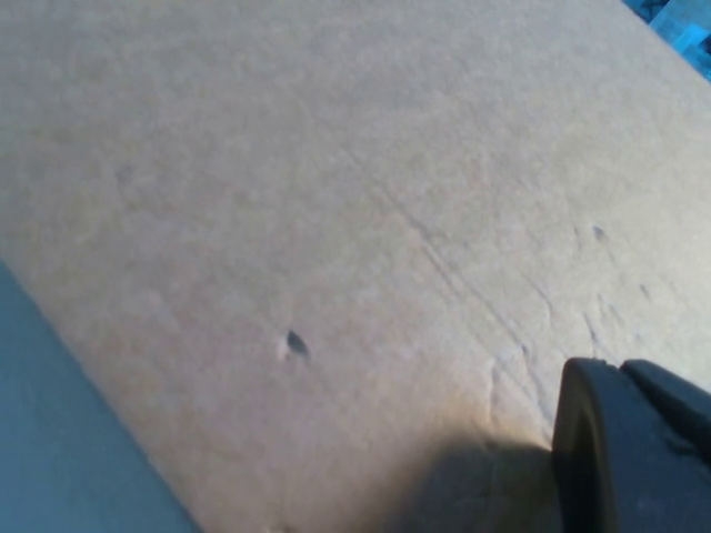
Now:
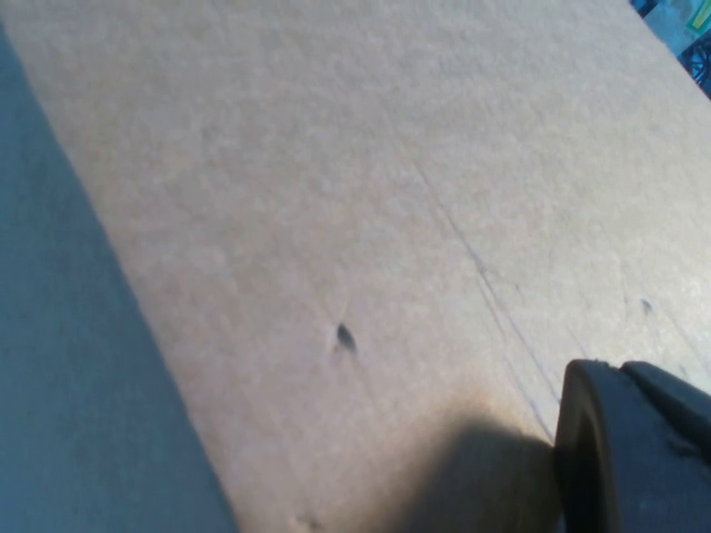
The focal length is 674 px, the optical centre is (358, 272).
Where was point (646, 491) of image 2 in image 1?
on the gripper
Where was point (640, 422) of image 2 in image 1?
on the gripper
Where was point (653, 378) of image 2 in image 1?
on the gripper
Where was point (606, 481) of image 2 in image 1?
on the gripper
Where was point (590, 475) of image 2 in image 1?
on the gripper
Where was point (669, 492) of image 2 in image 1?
on the gripper
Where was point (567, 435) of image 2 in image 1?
on the gripper
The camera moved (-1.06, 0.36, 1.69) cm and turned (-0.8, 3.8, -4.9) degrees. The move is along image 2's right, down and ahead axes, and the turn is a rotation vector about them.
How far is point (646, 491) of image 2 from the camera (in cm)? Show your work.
Match in image 1: it moves with the camera, so can't triangulate
Depth ~ 7.5 cm
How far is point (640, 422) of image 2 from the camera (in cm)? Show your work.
Match in image 1: it moves with the camera, so can't triangulate
Depth ~ 9.3 cm
